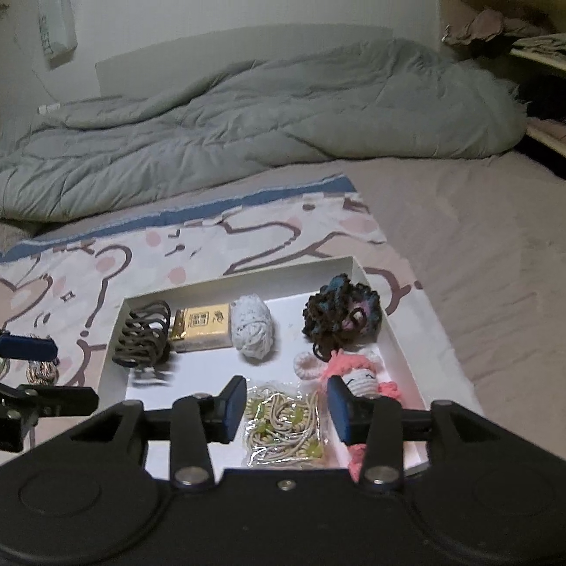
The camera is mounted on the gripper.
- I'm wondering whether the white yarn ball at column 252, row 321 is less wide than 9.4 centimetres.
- Yep
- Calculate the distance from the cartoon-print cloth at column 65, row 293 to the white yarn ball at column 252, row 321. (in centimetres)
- 39.0 centimetres
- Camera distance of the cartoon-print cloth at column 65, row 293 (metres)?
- 0.488 metres
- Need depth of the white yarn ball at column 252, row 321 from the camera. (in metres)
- 0.357 metres
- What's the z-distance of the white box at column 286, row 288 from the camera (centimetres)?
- 43.0 centimetres
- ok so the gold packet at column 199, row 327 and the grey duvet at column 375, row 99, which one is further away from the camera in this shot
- The grey duvet
